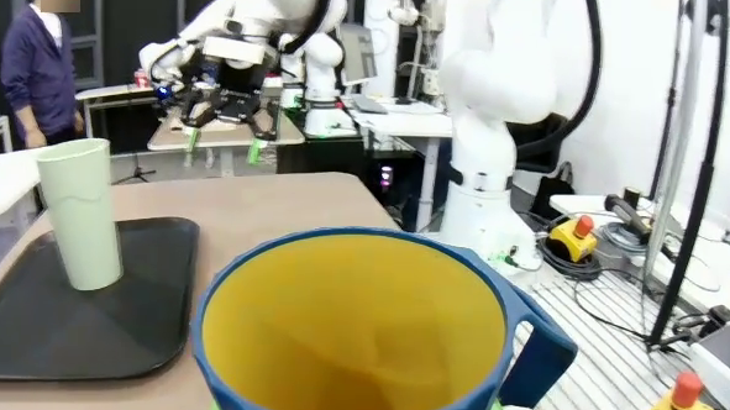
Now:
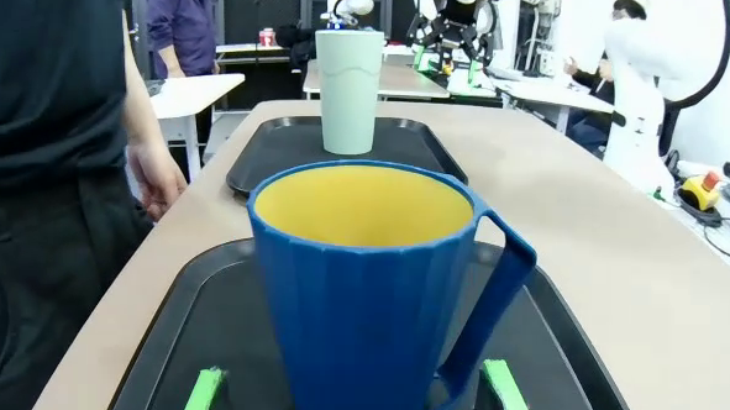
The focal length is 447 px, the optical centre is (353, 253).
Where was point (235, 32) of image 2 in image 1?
[116, 71]
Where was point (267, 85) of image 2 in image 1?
[143, 127]
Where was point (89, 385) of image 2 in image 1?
out of view
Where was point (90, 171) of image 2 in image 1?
out of view
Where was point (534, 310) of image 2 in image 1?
out of view
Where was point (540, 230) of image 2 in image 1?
out of view
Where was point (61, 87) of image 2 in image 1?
out of view
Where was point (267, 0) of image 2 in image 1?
[145, 37]
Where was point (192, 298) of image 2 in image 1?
out of view
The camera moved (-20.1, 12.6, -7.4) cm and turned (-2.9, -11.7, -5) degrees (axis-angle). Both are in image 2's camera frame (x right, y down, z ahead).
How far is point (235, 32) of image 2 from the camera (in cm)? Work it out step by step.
Match in image 1: (116, 71)
Lens distortion: too large to triangulate
Depth by eye ≈ 432.3 cm
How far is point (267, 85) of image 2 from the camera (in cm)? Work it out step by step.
Match in image 1: (143, 127)
Lens distortion: too large to triangulate
Depth by eye ≈ 428.3 cm
